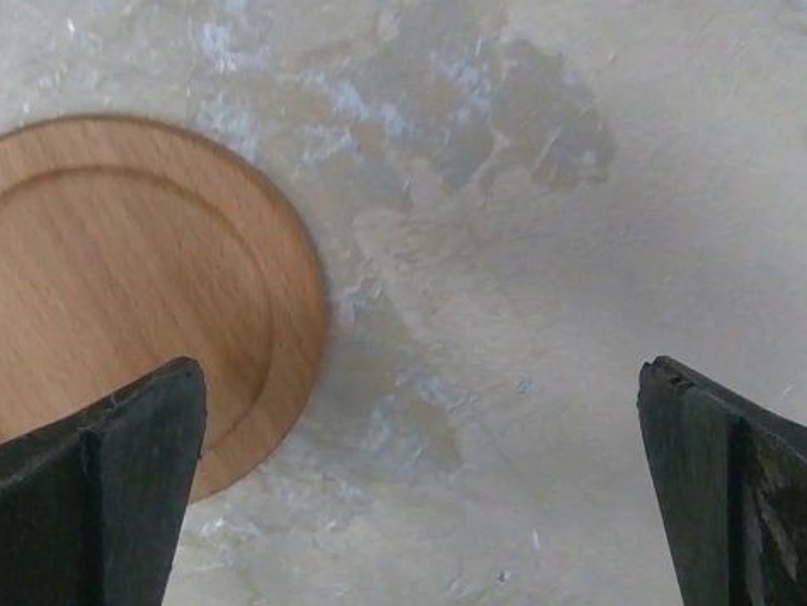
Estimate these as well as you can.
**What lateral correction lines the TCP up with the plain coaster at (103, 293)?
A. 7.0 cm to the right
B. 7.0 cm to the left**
B.

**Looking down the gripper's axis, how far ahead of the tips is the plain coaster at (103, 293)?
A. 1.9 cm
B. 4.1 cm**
A.

